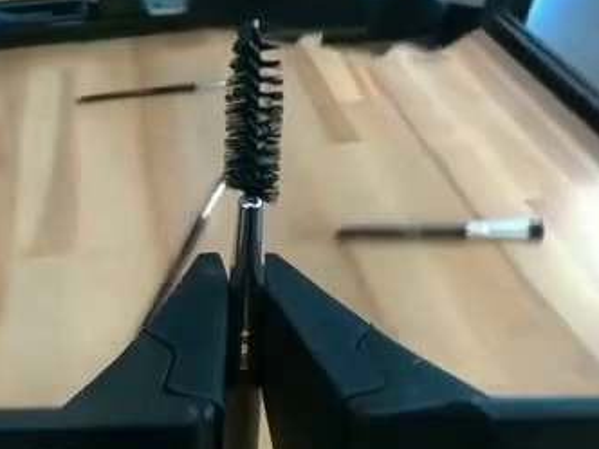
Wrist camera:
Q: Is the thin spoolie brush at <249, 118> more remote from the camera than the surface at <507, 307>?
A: Nope
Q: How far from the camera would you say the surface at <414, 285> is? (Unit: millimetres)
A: ~377 millimetres
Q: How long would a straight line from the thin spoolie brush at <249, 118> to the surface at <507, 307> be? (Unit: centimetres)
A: ~30.5 centimetres
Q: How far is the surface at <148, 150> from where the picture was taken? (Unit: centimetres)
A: ~44.2 centimetres
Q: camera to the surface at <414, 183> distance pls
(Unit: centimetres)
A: ~44.3 centimetres
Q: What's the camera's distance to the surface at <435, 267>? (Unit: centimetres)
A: ~38.9 centimetres
